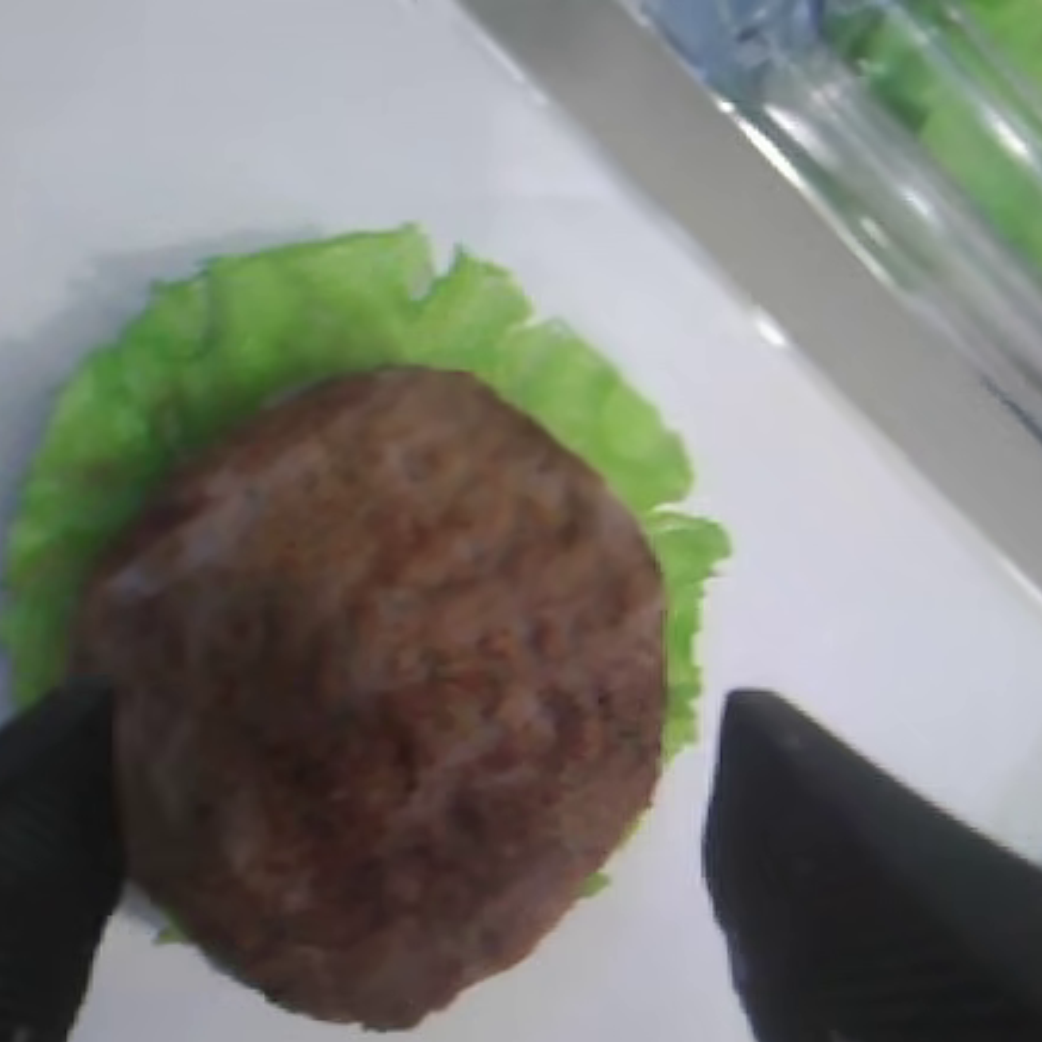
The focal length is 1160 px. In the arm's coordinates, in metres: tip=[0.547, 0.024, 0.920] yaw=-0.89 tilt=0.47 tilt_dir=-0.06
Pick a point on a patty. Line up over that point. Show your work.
Patty: pixel (373, 625)
Spot straight below the gripper: (329, 713)
Gap right in the image: about 0.006 m
Gap up in the image: about 0.012 m
Image right, in the arm's axes = (cos(yaw), sin(yaw)) = (cos(-0.89), sin(-0.89)) = (0.629, -0.777)
Image up, in the arm's axes = (-sin(yaw), cos(yaw)) = (0.777, 0.629)
Move = gap right * image right + gap up * image up = 0.006 * (0.629, -0.777) + 0.012 * (0.777, 0.629) = (0.013, 0.003) m
Target = tip + move = (0.547, 0.024) + (0.013, 0.003) = (0.560, 0.027) m
Distance to move = sqrt(0.013^2 + 0.003^2) = 0.013 m
Already lined up (within 0.02 m)? 0.013 < 0.02, so yes
